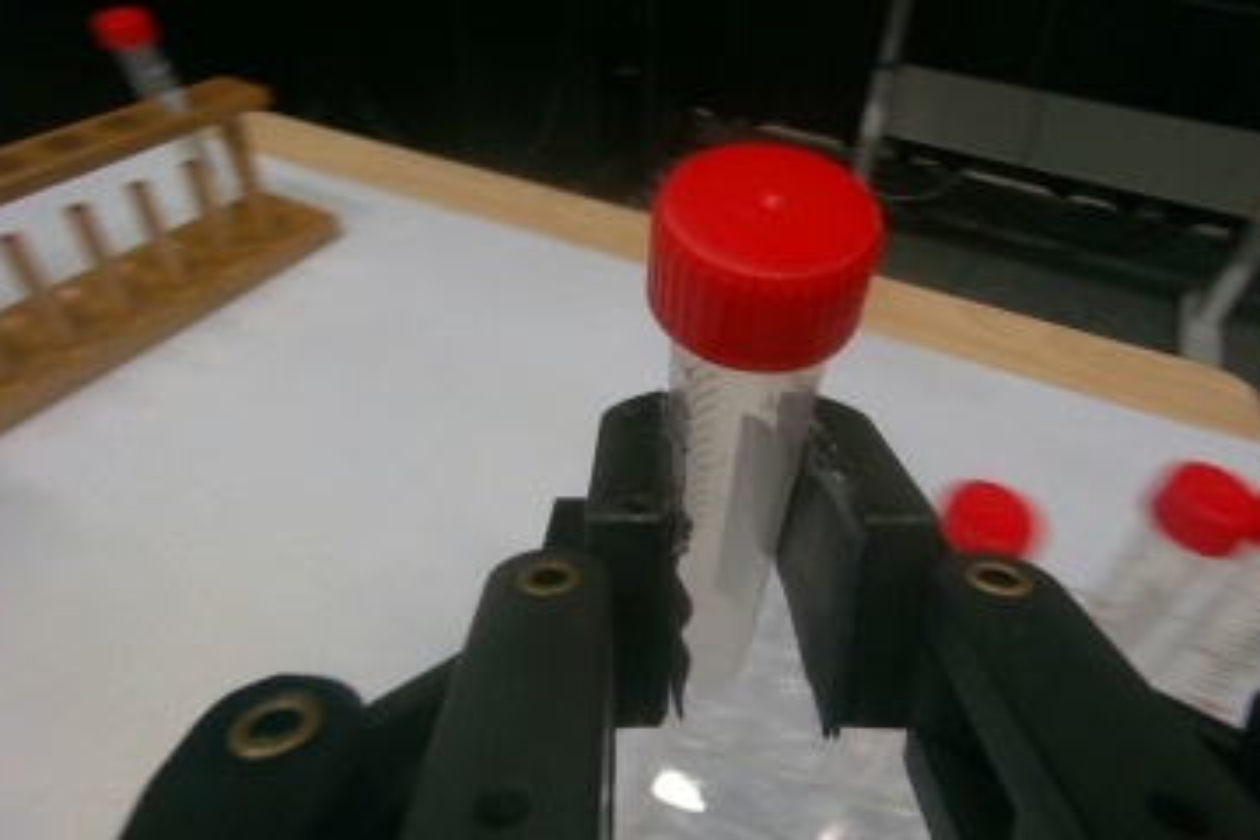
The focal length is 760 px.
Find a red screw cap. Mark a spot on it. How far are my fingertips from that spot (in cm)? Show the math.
Where the fingertips would meet: at (713, 463), depth ≈ 11.2 cm
Red screw cap: at (1209, 512), depth ≈ 16.2 cm
Ahead = object depth - fingertip depth = 16.2 - 11.2 = 5.0 cm
Right of the fingertips ≈ 11.0 cm
Down from the fingertips ≈ 1.4 cm
Distance = sqrt(ahead^2 + right^2 + down^2) = sqrt(5.0^2 + 11.0^2 + 1.4^2) = 12.2 cm
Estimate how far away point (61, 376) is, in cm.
34.9
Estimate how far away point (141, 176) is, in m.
0.525
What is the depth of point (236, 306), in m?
0.415
